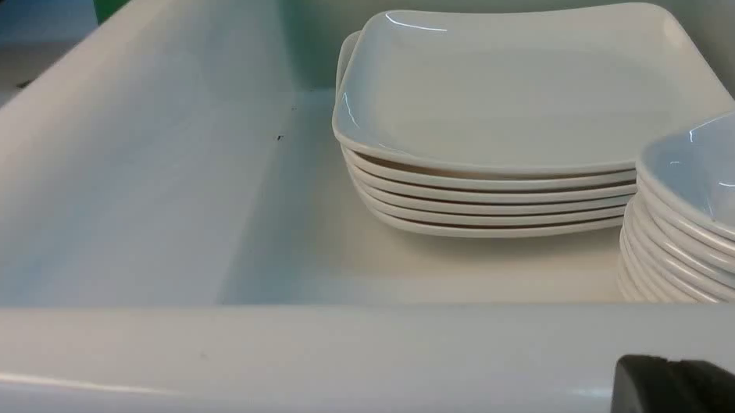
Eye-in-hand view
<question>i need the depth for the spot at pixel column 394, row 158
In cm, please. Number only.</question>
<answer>37.8</answer>
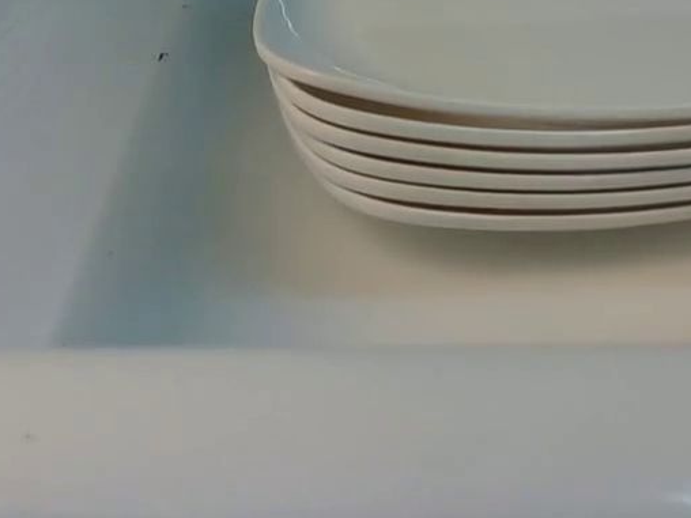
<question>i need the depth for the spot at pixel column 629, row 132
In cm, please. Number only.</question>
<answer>37.0</answer>
